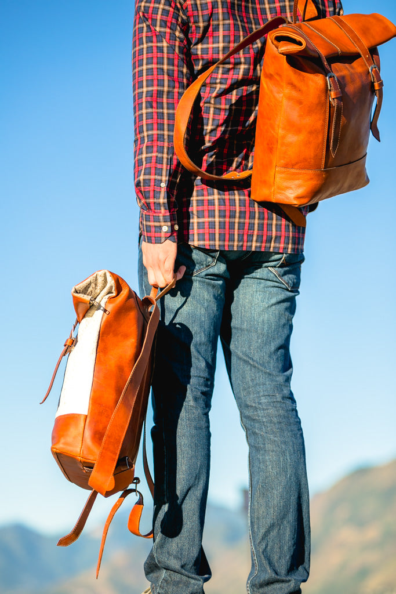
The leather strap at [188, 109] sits 1.7 m from the camera.
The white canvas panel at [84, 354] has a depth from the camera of 1.6 m.
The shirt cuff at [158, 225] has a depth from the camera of 1.7 m.
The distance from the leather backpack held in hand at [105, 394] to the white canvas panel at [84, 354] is 0.1 m.
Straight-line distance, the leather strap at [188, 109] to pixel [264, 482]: 0.8 m.
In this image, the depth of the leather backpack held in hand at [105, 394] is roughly 1.6 m.
